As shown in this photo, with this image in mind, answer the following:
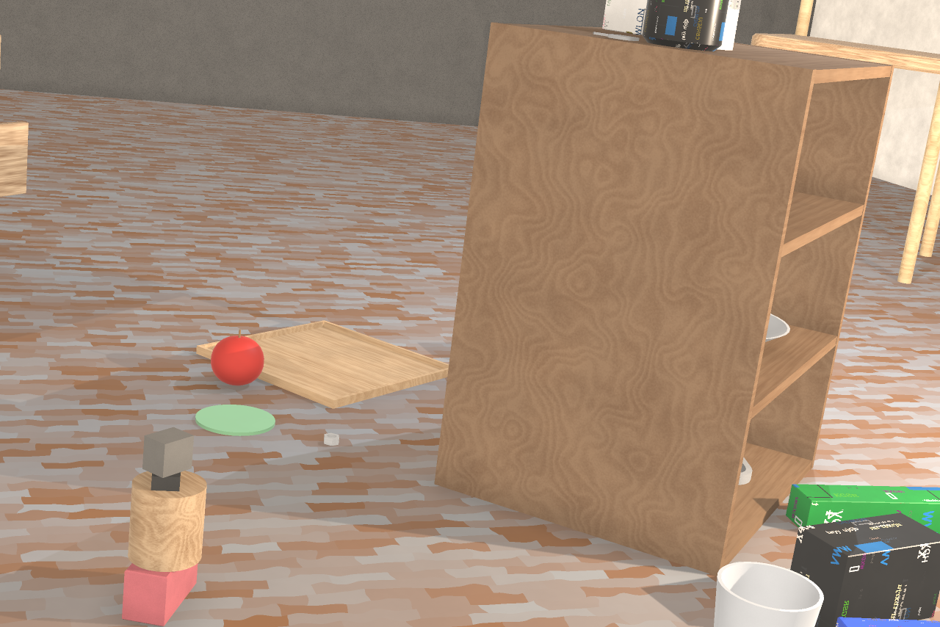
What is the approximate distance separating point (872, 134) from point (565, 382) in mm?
477

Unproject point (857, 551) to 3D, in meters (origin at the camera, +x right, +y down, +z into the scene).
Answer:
(0.339, 0.208, 1.140)

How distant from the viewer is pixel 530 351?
1.294m

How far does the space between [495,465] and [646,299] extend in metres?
0.246

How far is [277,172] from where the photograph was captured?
3092 mm

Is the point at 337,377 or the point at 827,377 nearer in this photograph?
the point at 827,377

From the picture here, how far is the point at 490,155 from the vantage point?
127.6 centimetres

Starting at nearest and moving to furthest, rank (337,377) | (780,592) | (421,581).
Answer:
(780,592) → (421,581) → (337,377)

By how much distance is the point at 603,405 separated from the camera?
4.156 ft

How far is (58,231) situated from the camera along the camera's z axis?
225.4 centimetres

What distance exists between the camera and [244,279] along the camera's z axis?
6.875 ft

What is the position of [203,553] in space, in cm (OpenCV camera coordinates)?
(-23.7, 21.3, 116.0)

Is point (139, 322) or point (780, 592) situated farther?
point (139, 322)

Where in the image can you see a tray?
(338, 363)

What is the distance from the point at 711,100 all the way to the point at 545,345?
0.289 meters

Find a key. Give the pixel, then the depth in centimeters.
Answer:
(617, 37), 124.2 centimeters

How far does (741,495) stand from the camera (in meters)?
1.417

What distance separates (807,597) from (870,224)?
8.509ft

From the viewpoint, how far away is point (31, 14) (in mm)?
3863
